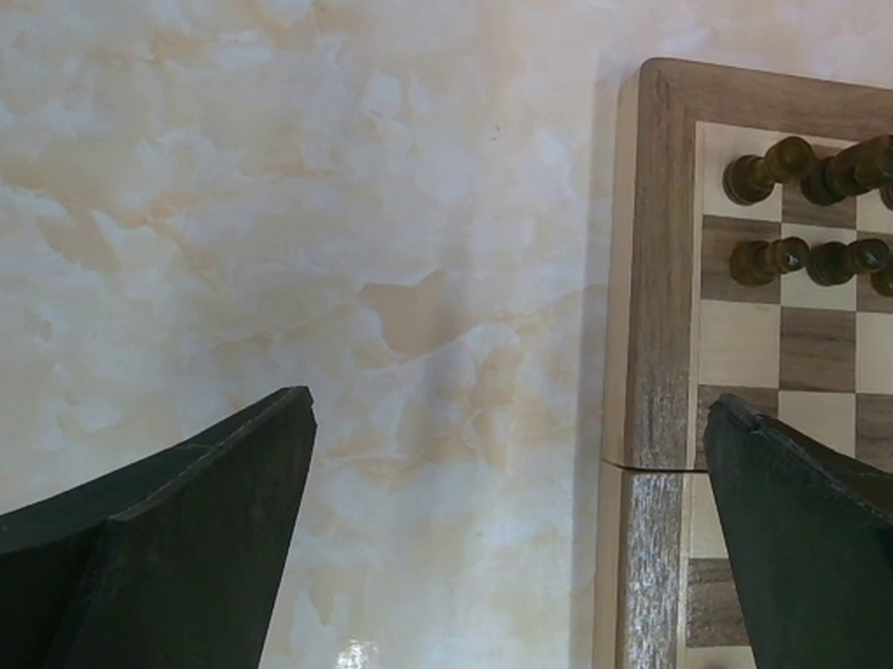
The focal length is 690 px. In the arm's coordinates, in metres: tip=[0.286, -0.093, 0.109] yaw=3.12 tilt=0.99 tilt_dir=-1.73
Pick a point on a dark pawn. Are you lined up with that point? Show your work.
Dark pawn: at (761, 262)
Going straight down, the gripper lands at: (450, 405)
Error right in the image ≈ 0.097 m
Error up in the image ≈ 0.046 m
Image right, in the arm's axes = (cos(yaw), sin(yaw)) = (cos(3.12), sin(3.12)) = (-1.000, 0.022)
Image up, in the arm's axes = (-sin(yaw), cos(yaw)) = (-0.022, -1.000)
Move = error right × image right + error up × image up = 0.097 × (-1.000, 0.022) + 0.046 × (-0.022, -1.000) = (-0.098, -0.044) m
Goal = tip + move = (0.286, -0.093) + (-0.098, -0.044) = (0.188, -0.137) m
Length of the move = √((-0.098)² + (-0.044)²) = 0.107 m
Lined up (within 0.02 m)? 0.107 ≥ 0.02, so no
